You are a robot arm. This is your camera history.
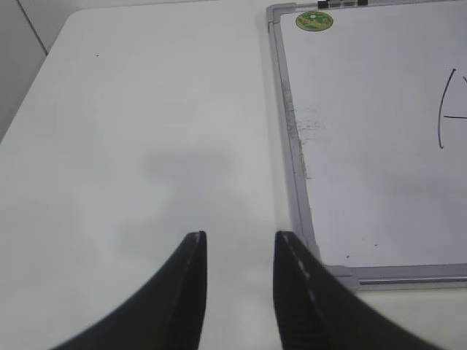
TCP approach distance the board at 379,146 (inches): 10.3
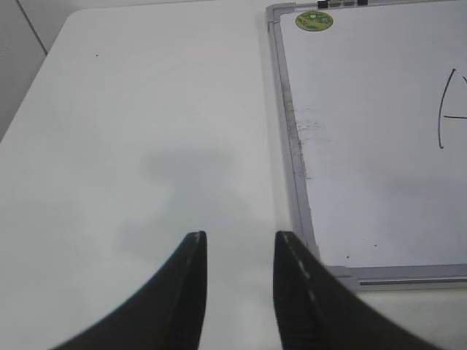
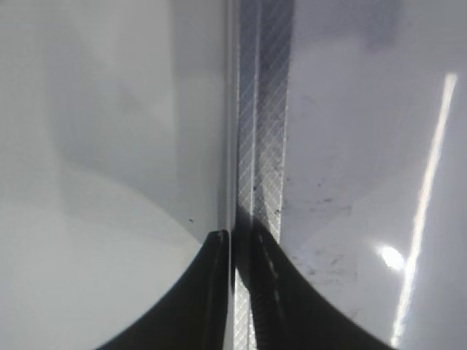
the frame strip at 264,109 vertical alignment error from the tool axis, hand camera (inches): 2.0 up
